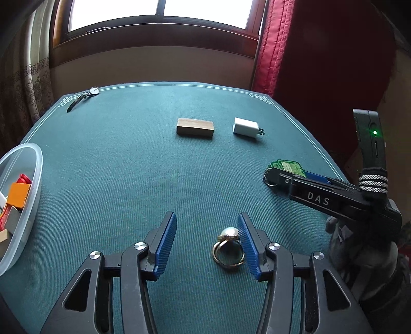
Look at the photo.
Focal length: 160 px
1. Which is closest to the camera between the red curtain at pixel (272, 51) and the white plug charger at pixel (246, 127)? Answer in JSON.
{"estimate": "white plug charger"}
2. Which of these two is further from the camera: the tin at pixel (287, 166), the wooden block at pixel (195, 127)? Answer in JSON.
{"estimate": "wooden block"}
